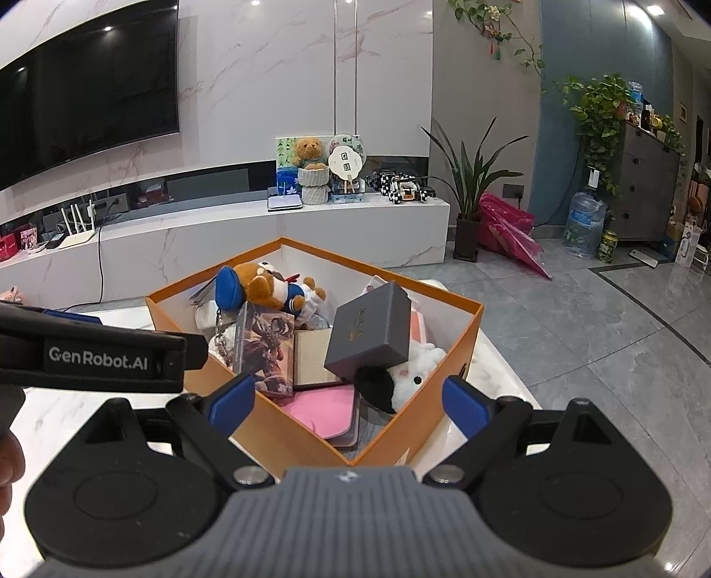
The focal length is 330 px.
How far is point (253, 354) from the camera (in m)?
0.302
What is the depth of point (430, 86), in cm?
137.4
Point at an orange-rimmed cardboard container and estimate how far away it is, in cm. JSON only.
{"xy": [270, 434], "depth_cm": 23.0}
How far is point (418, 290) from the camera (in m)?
0.343
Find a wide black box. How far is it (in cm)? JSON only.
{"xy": [371, 328], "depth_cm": 28.9}
